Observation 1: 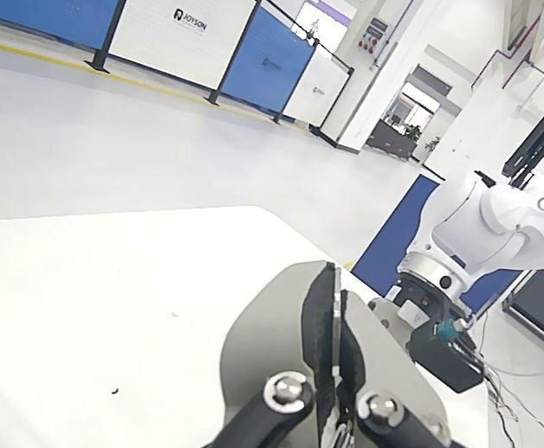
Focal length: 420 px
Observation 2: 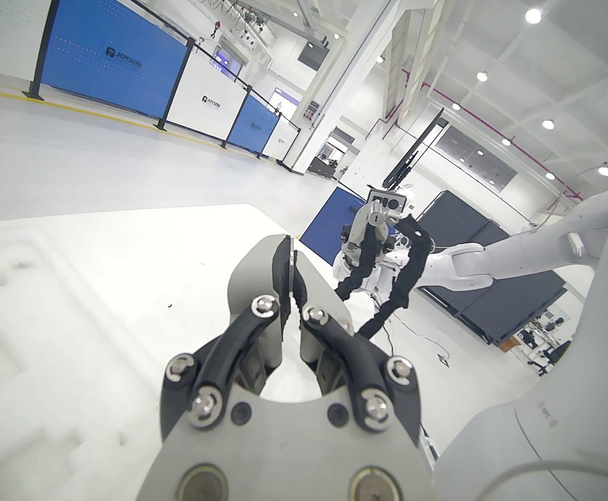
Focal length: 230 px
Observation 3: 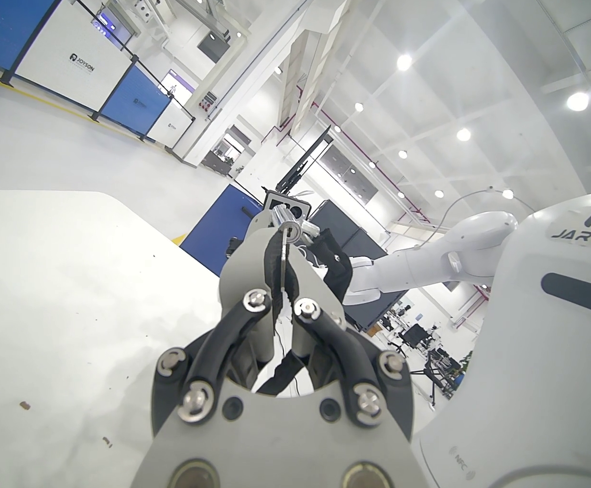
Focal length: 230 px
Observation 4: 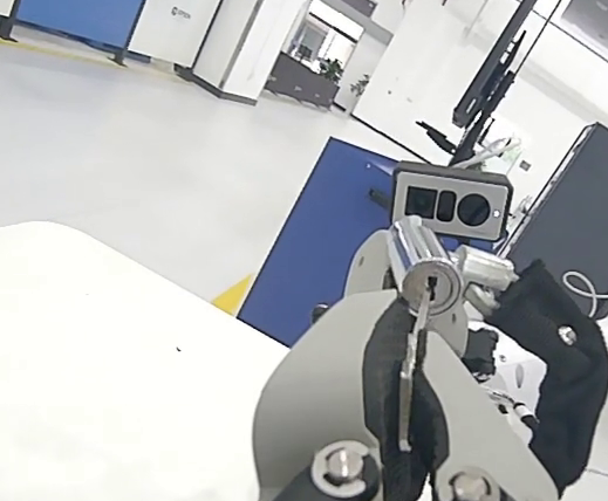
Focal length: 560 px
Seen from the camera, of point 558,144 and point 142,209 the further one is point 558,144.
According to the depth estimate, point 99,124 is 3.59 m from the camera.
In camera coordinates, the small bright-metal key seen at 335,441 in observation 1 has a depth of 0.37 m.
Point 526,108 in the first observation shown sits 6.99 m from the camera.
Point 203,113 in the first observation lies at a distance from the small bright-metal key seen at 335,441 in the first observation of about 3.97 m.
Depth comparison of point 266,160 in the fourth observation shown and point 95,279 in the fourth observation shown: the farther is point 266,160 in the fourth observation shown.
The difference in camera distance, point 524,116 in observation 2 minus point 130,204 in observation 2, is 3.91 m.
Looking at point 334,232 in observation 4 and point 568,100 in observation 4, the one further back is point 568,100 in observation 4.
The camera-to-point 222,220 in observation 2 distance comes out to 0.64 m.
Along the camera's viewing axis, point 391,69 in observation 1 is 6.24 m out.
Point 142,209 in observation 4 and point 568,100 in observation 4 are 6.19 m apart.
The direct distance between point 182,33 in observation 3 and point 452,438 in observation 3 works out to 8.48 m.
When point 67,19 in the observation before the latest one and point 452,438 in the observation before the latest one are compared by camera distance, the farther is point 67,19 in the observation before the latest one.
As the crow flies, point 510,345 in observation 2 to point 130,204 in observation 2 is 6.71 m.
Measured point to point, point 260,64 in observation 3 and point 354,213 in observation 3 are 4.95 m apart.
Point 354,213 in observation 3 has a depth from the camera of 7.78 m.
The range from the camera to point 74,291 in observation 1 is 0.42 m.
